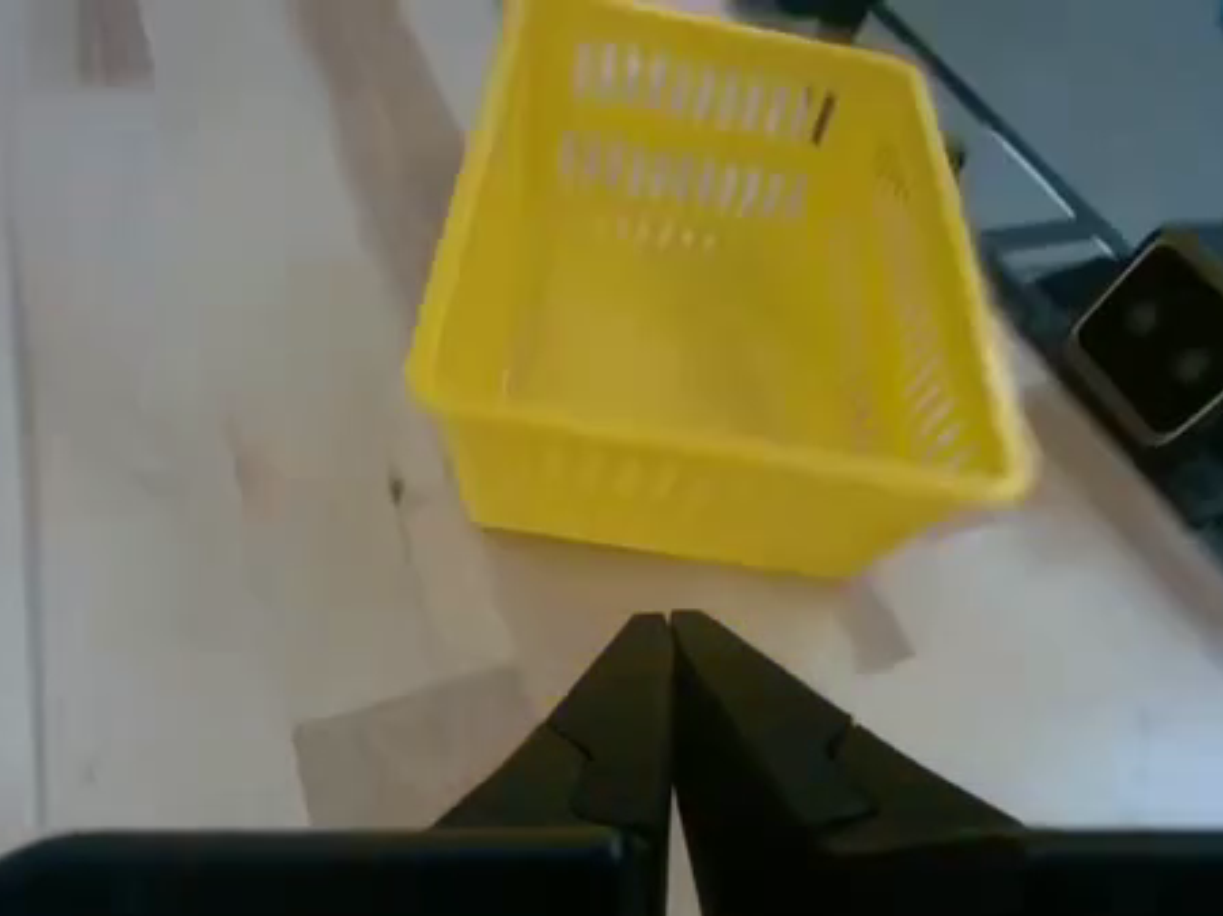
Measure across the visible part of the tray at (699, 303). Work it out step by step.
Actual span ≈ 11.6 cm
Edges: (438, 245), (988, 333)
Span in pixels = √((988 - 438)² + (333 - 245)²) = 557 px
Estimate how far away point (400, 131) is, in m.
0.290
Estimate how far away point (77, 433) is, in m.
0.201
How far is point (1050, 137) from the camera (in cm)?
210.1
